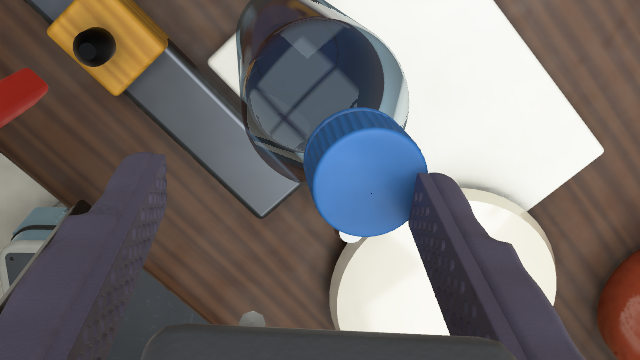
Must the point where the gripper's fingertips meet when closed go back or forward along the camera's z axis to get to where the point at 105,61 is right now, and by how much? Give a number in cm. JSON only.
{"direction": "forward", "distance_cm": 19.3}

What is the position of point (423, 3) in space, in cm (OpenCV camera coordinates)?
(7.2, -12.3, 41.5)

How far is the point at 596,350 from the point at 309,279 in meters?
0.279

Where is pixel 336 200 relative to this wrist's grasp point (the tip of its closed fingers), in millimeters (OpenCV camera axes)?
(13, 3, 0)

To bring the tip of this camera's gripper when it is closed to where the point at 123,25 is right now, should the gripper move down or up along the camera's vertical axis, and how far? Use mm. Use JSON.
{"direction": "up", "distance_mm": 102}

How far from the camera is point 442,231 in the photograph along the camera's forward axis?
0.458ft

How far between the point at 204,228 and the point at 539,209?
0.900ft

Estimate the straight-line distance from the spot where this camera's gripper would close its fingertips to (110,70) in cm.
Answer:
27.1

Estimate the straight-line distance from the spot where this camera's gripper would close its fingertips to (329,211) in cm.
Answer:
1.2

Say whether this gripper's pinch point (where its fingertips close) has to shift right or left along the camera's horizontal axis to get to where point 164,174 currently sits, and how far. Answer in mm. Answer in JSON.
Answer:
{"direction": "left", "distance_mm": 33}

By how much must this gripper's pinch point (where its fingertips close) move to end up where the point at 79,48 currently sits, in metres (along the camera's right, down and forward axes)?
(-0.133, -0.080, 0.182)

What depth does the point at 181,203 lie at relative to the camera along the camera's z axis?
0.469 meters

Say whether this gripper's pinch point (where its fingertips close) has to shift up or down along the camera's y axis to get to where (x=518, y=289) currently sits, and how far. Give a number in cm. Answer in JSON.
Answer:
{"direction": "down", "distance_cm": 1.9}

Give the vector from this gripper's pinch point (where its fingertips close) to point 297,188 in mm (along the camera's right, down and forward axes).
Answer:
(-9, 4, 284)

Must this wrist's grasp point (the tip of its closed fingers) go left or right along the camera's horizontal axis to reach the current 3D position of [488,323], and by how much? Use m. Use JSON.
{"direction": "right", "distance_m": 0.039}

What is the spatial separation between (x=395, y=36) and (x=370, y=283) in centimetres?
18.8

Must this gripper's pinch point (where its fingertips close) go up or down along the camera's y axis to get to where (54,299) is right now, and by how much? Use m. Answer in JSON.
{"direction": "down", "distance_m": 0.017}

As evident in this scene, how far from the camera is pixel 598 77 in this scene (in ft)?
1.483

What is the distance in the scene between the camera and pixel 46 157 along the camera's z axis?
44.8 cm

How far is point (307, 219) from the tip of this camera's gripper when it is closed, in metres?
0.314
